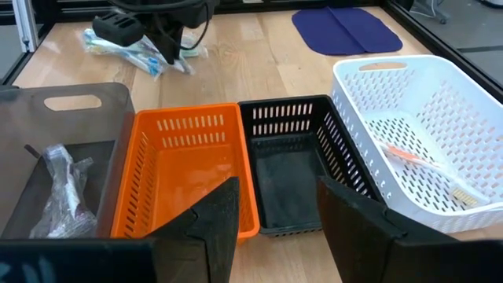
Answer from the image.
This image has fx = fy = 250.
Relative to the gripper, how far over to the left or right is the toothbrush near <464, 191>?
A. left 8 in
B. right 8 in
B
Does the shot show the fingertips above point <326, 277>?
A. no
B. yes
B
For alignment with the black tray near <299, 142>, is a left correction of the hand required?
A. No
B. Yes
A
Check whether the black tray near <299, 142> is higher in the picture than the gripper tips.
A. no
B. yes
B
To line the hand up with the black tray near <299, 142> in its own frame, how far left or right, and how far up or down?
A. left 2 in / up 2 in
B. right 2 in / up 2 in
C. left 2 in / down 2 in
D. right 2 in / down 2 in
D
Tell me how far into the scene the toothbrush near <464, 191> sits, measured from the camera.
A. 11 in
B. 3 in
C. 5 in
A
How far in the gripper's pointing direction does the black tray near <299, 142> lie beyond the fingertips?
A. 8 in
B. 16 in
A
